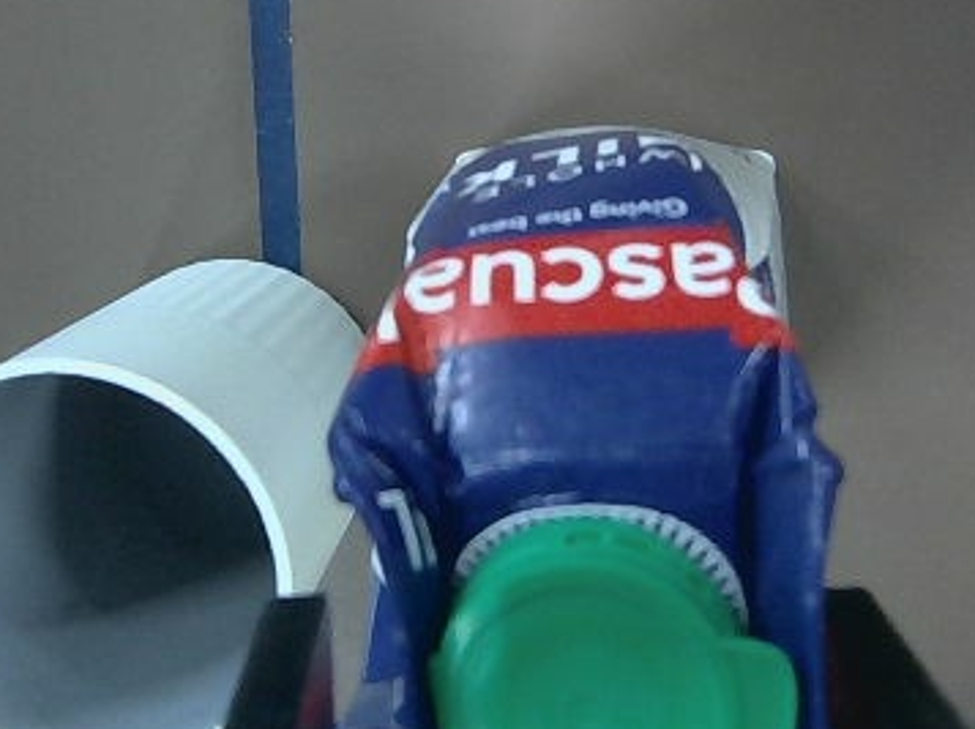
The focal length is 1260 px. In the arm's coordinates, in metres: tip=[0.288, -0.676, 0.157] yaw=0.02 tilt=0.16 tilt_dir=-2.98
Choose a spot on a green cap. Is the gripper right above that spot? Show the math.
Green cap: pixel (615, 719)
Spot straight below the gripper: (568, 665)
Offset right in the picture ≈ 0.007 m
Offset up in the picture ≈ 0.015 m (measured in the arm's xy plane; from this camera angle, the point appears below the landing spot)
Picture right, in the arm's axes = (cos(yaw), sin(yaw)) = (cos(0.02), sin(0.02)) = (1.000, 0.020)
Picture up, in the arm's axes = (-sin(yaw), cos(yaw)) = (-0.020, 1.000)
Move = offset right × picture right + offset up × picture up = 0.007 × (1.000, 0.020) + 0.015 × (-0.020, 1.000) = (0.007, 0.015) m
Target = tip + move = (0.288, -0.676) + (0.007, 0.015) = (0.295, -0.661) m
Distance to move = √(0.007² + 0.015²) = 0.017 m
Lined up (within 0.02 m)? 0.017 < 0.02, so yes
